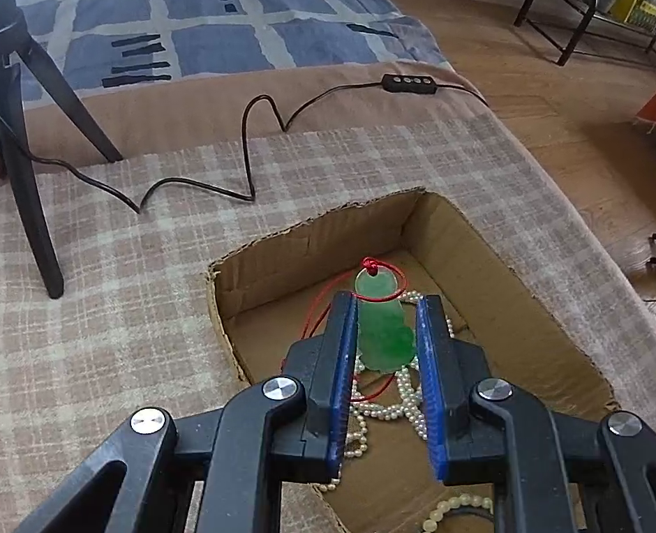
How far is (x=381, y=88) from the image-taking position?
0.449 meters

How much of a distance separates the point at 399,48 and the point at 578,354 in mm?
482

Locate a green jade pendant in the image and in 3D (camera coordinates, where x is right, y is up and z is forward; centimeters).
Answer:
(382, 326), at (1.5, -1.7, 12.1)

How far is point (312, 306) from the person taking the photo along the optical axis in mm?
285

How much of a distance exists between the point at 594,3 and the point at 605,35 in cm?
89.7

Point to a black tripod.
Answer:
(15,121)

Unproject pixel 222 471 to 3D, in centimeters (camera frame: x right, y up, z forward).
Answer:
(-1.8, -3.4, 6.4)

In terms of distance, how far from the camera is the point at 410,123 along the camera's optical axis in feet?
1.384

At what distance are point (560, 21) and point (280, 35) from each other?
6.361 ft

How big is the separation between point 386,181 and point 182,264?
0.187 metres

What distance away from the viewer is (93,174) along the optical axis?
1.024 feet

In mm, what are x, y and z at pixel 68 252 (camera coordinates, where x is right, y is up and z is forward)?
(-190, 3, 273)

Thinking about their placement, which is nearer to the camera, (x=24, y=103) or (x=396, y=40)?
(x=24, y=103)

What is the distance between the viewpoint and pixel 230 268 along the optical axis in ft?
0.771

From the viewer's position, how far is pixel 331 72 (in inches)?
17.55

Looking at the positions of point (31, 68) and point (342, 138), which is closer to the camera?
point (31, 68)

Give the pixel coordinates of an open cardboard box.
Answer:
[529,287]

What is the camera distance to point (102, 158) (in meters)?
0.323

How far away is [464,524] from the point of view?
0.713 ft

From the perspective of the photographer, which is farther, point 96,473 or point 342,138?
point 342,138
